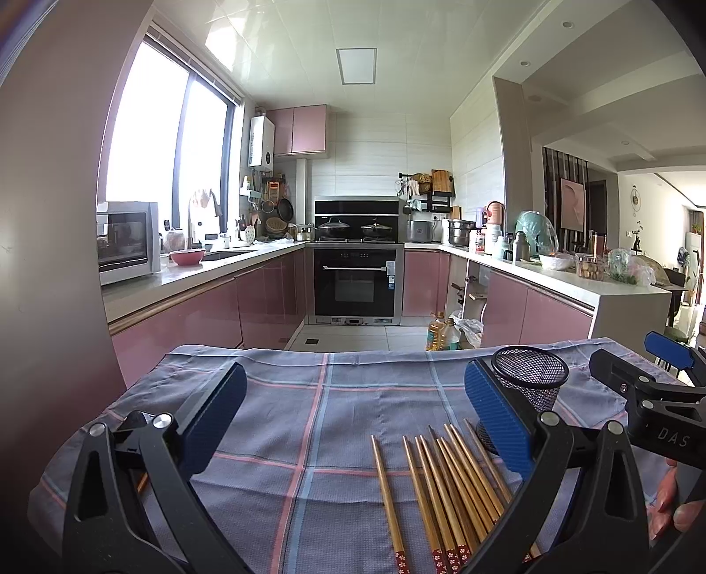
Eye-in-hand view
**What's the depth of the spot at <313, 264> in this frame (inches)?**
96.7 inches

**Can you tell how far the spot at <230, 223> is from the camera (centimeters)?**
219.8 centimeters

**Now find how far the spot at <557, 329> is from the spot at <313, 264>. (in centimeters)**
205.4 centimeters

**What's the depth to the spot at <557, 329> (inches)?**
29.1 inches

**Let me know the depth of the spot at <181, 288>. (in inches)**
27.6 inches

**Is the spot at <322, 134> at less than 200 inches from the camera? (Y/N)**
Y

